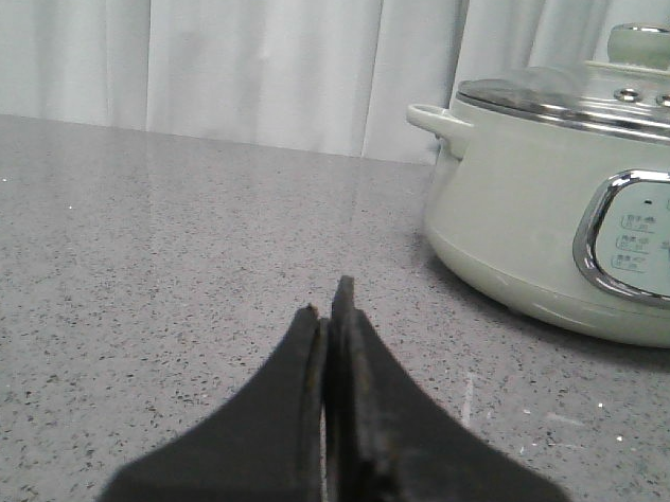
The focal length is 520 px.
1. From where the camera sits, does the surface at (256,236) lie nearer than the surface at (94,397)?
no
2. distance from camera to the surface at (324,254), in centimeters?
I'd say 41.7 centimetres.
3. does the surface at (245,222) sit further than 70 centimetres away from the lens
no
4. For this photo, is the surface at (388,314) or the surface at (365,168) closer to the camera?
The surface at (388,314) is closest.
